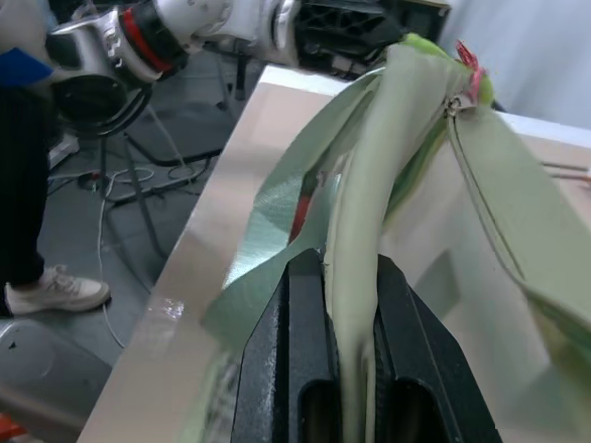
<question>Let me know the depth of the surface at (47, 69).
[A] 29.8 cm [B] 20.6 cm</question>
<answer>A</answer>
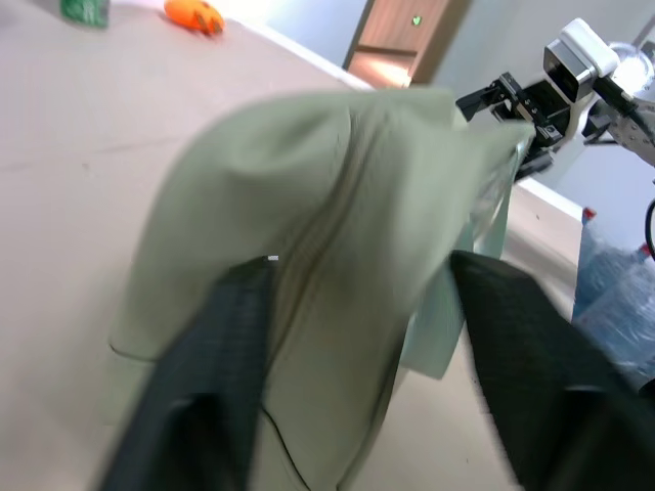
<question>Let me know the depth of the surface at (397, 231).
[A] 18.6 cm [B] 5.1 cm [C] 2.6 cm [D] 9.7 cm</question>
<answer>D</answer>
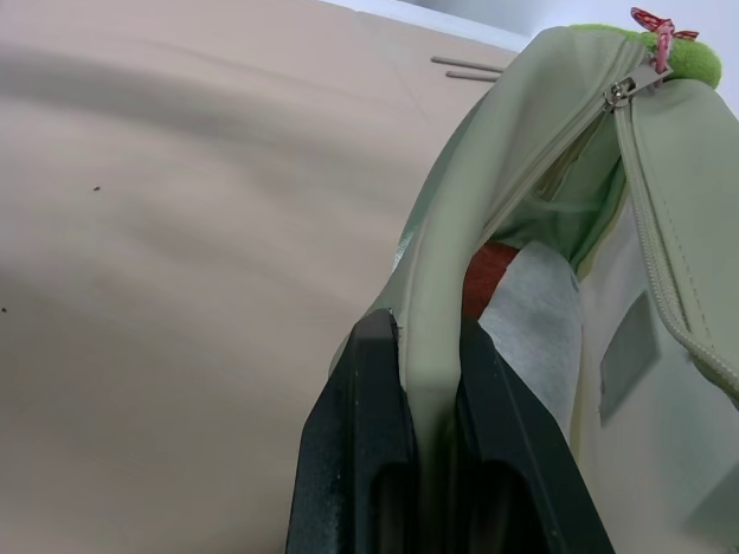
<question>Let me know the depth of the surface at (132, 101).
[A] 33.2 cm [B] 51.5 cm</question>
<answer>A</answer>
